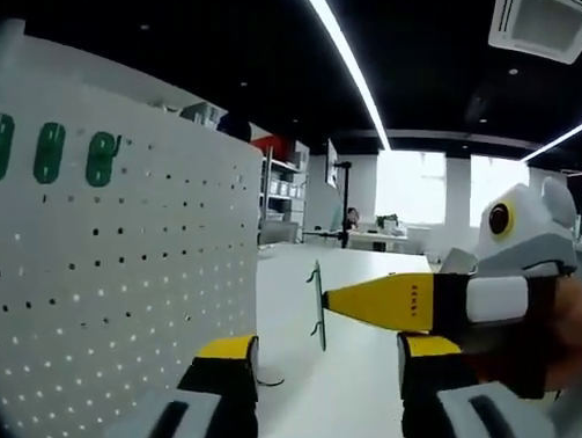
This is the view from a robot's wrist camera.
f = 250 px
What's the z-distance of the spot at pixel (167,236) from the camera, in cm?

22.8 centimeters

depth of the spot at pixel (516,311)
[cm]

6.6 centimeters

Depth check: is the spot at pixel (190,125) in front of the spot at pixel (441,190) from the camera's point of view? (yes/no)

Yes

